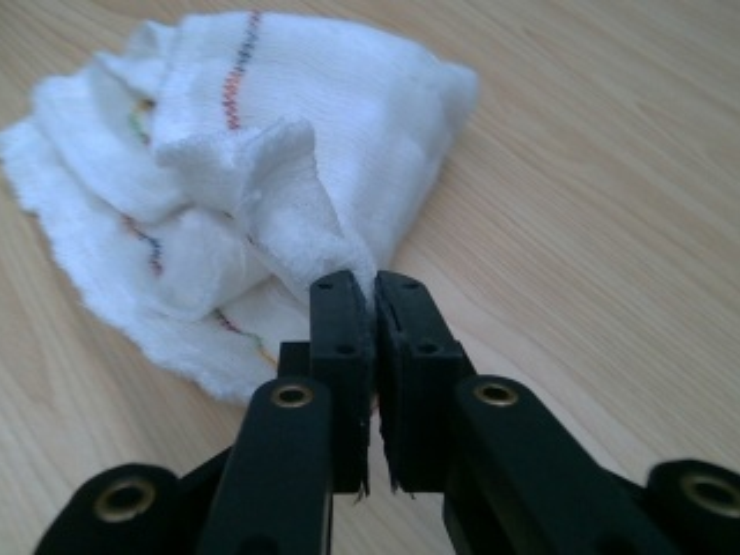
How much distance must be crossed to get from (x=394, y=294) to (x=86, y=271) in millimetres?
122

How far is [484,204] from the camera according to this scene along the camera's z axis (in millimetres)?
218

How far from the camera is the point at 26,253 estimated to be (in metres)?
0.170

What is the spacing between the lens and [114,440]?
0.144 meters

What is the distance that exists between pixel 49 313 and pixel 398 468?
14.0 cm

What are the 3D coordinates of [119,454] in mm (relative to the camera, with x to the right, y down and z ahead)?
(-74, 52, 142)

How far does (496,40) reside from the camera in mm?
284

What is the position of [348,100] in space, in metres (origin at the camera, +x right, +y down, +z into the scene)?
(-0.007, -0.058, 0.164)

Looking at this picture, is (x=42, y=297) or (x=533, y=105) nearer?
(x=42, y=297)

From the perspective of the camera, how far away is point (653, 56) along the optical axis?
0.298m

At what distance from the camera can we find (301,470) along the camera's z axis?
0.055 meters

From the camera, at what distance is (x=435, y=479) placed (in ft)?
0.256

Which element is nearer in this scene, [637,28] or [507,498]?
[507,498]

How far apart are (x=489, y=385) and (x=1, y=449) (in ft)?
0.473

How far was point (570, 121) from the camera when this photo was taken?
25.6 centimetres

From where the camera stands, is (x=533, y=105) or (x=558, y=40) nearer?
(x=533, y=105)

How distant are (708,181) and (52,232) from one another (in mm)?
283
